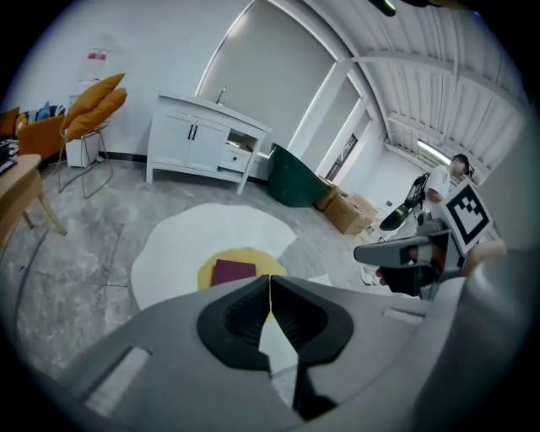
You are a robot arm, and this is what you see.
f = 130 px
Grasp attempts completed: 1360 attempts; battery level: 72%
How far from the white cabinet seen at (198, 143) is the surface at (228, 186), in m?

0.60

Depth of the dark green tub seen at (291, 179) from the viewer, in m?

1.42

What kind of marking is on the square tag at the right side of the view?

It has a blocky black-and-white pattern, like a fiducial marker.

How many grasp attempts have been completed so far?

1360 grasp attempts have been completed so far.

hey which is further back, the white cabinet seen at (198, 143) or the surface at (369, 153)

surface at (369, 153)

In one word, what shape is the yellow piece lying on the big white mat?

Round

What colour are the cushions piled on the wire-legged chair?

Orange-mustard

